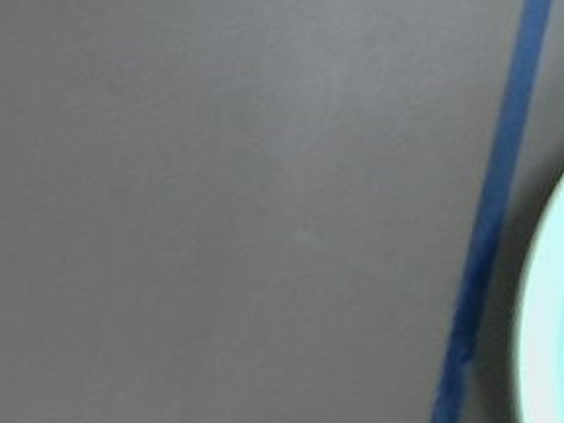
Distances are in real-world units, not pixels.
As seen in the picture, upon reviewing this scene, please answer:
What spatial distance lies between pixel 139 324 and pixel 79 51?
3.80 inches

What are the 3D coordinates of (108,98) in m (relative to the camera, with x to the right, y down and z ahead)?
(-0.060, -0.039, 0.308)

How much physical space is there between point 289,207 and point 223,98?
0.146 feet

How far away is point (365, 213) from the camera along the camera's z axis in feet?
1.061

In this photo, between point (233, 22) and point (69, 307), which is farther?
point (233, 22)

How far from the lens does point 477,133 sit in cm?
33.7

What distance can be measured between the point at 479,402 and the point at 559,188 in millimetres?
78

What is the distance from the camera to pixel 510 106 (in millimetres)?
340

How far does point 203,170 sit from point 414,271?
0.082 m

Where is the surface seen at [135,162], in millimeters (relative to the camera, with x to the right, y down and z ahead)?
(-50, -17, 307)

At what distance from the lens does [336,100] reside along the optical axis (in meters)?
0.326

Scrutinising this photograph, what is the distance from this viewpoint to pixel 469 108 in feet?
1.106

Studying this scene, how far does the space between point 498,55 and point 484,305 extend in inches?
3.54

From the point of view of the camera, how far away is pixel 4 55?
30.2 centimetres

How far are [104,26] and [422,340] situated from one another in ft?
0.509

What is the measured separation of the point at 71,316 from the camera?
295 mm

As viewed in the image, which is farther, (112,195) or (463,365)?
(463,365)

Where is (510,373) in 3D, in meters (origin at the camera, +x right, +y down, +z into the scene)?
(0.079, 0.057, 0.327)

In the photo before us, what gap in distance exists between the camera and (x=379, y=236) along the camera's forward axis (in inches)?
12.73

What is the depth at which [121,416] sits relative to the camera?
294 mm
